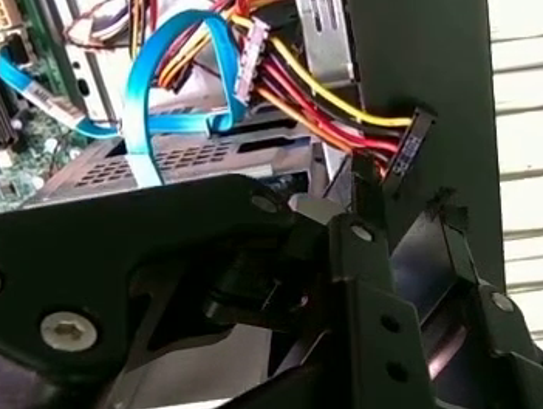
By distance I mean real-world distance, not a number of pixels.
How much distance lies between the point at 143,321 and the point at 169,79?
0.701ft

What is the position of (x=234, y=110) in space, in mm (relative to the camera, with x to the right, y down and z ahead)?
(-14, -37, 253)

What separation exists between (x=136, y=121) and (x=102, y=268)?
0.370 feet

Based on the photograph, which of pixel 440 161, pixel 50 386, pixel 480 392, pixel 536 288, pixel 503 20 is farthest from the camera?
pixel 536 288

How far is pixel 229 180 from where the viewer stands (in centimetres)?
11.5

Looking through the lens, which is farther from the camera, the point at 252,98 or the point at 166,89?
the point at 166,89

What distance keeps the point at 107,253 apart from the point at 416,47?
0.113 meters

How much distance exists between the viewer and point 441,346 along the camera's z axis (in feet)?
0.397

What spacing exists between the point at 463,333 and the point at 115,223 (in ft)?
0.221

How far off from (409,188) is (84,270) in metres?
0.122

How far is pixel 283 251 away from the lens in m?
0.111

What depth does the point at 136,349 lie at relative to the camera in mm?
96

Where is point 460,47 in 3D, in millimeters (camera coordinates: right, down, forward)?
(51, -43, 165)

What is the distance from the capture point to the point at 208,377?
0.248 m

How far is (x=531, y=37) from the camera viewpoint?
0.332 metres

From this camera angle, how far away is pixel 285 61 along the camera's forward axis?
0.171 m

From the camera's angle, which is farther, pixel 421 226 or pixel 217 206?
pixel 421 226

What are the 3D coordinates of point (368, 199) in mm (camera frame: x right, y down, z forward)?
(22, -1, 139)

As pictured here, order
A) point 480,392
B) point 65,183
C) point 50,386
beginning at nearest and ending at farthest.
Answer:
1. point 50,386
2. point 480,392
3. point 65,183

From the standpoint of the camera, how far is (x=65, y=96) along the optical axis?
355 millimetres

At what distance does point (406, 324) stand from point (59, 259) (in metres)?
0.050

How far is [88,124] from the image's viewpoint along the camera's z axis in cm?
30.5

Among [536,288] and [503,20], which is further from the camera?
[536,288]
